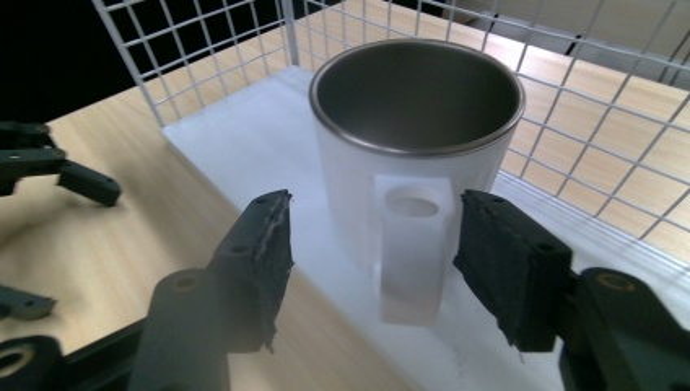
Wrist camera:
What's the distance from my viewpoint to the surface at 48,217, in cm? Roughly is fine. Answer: It's 27 centimeters away.
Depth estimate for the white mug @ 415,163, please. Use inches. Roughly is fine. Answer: 5 inches.
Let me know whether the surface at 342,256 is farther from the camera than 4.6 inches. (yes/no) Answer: Yes.
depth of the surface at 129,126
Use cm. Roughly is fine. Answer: Depth: 35 centimeters.
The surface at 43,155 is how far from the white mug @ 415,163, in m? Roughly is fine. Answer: Around 0.26 meters, point to point.
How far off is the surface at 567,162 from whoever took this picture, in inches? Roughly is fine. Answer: Somewhere near 11 inches.
